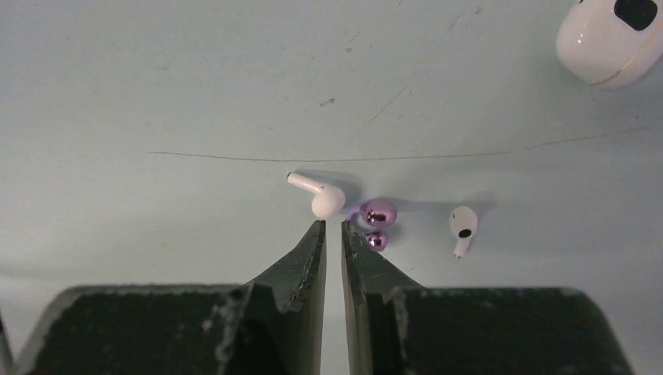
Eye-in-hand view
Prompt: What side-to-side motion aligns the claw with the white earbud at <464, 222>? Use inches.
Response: right: 2.8 in

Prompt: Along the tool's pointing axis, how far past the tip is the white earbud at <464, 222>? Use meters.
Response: 0.019 m

